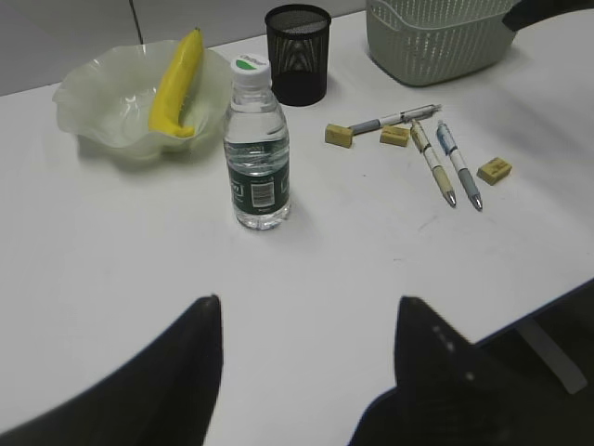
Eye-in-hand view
### how much left or right till im lined up with the bottle
left 3.7 cm

### Give the depth of the bottle relative to the camera.
38.5 cm

